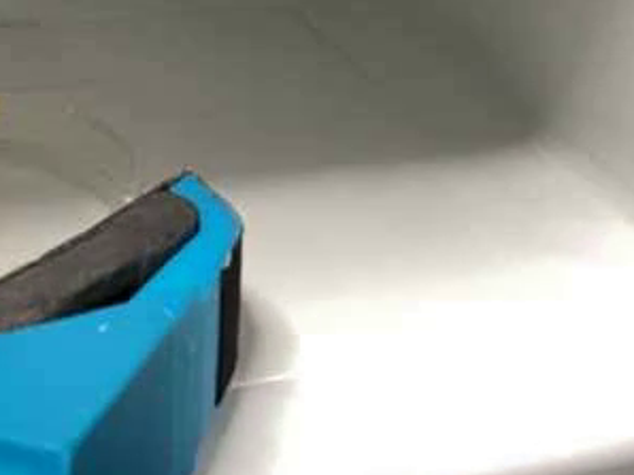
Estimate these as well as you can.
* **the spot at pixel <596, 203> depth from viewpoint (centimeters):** 25
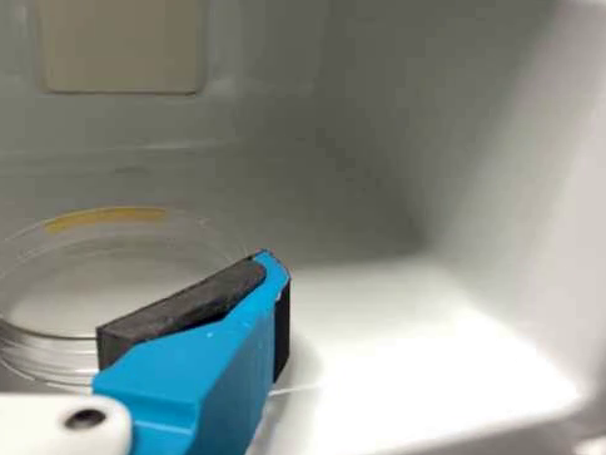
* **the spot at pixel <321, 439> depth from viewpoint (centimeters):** 18
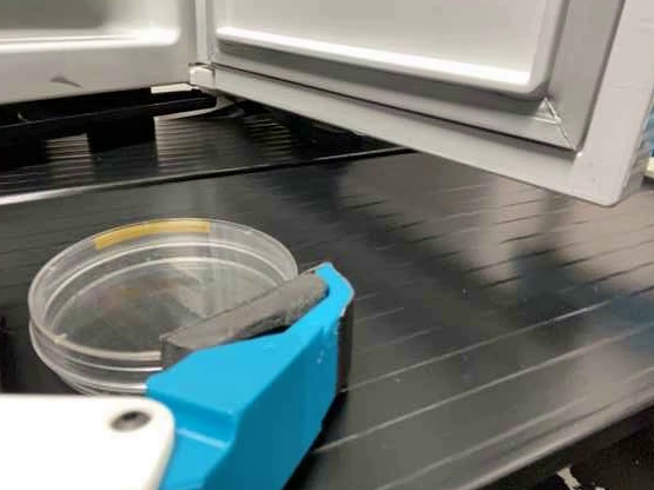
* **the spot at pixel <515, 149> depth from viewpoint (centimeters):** 25
